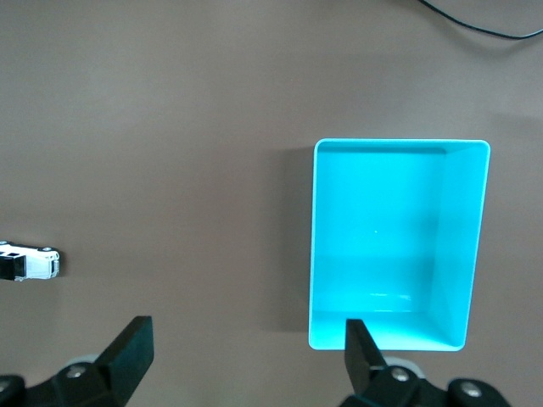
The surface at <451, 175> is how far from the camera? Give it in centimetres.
53.6
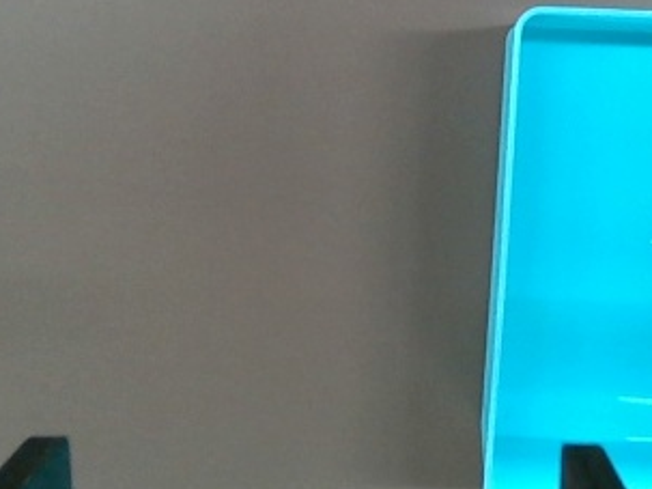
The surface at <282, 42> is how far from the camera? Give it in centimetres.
56.2
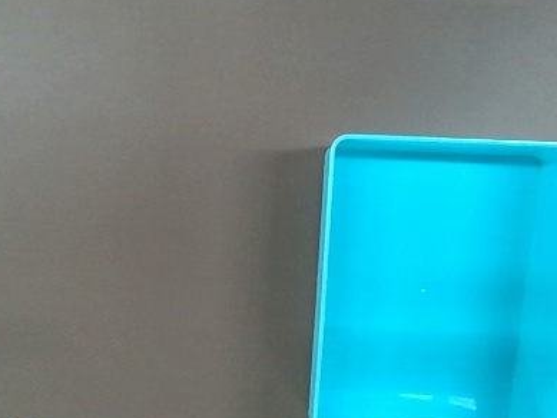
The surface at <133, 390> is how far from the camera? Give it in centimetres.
59.4
